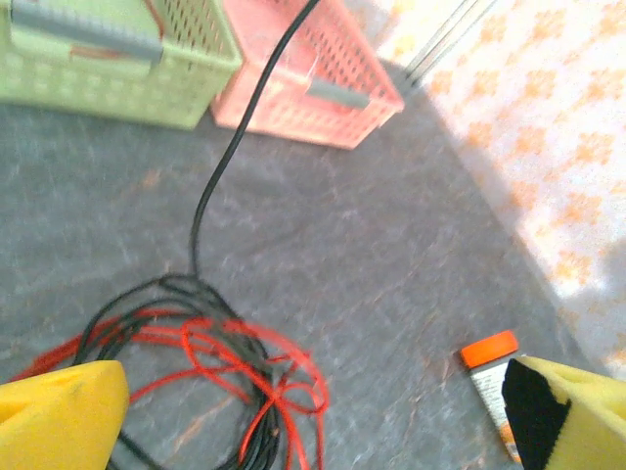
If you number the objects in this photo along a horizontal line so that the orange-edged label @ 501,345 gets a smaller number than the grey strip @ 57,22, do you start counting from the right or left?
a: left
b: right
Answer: b
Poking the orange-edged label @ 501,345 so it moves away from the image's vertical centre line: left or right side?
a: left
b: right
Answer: a
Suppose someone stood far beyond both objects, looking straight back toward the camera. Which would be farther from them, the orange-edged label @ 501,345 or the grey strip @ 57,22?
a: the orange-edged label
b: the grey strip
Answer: b
